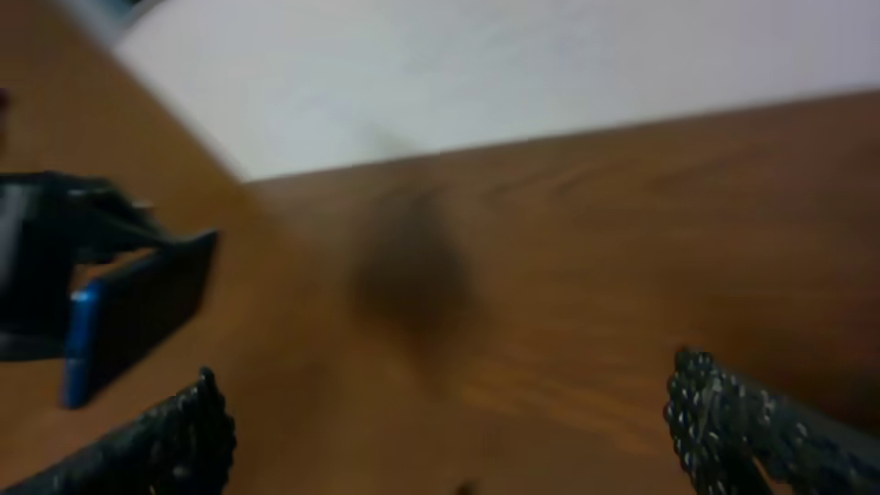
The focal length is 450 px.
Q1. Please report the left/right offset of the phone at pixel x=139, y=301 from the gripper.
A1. 172 mm left.

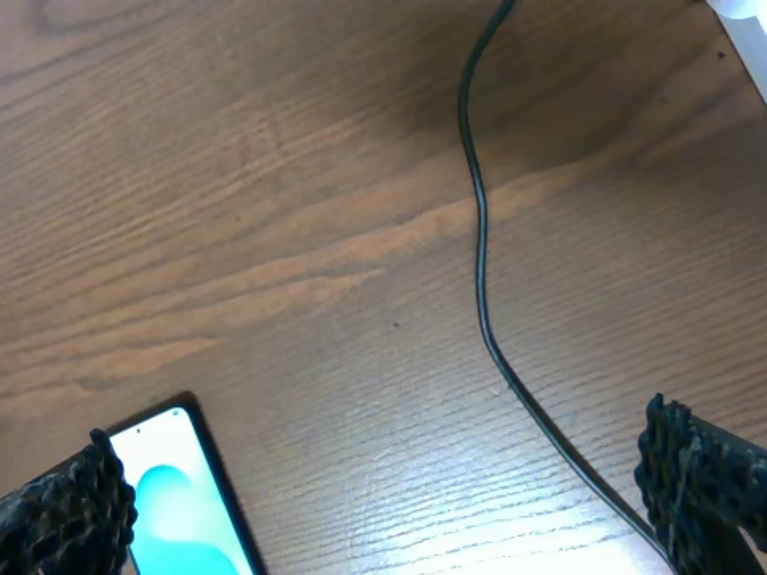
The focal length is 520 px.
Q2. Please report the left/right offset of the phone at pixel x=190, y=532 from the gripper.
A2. 103 mm left.

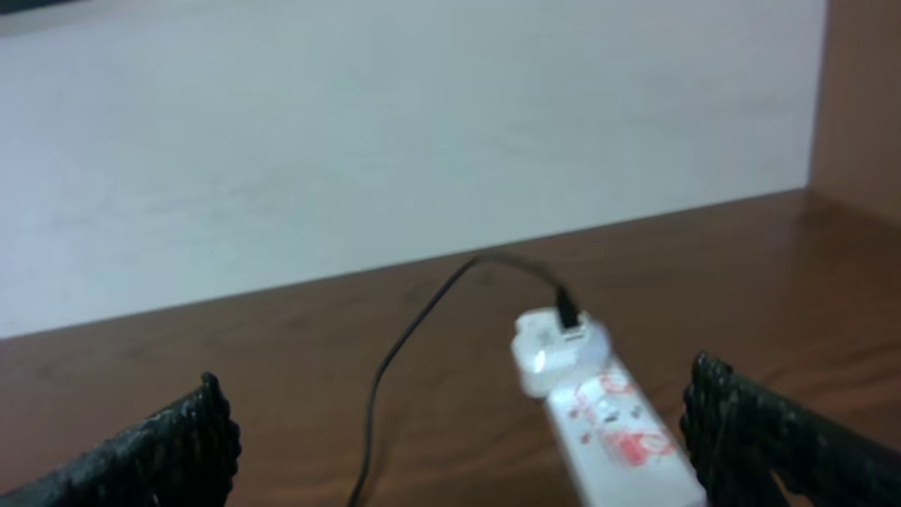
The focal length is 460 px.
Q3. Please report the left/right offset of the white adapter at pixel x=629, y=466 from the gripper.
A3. 111 mm right.

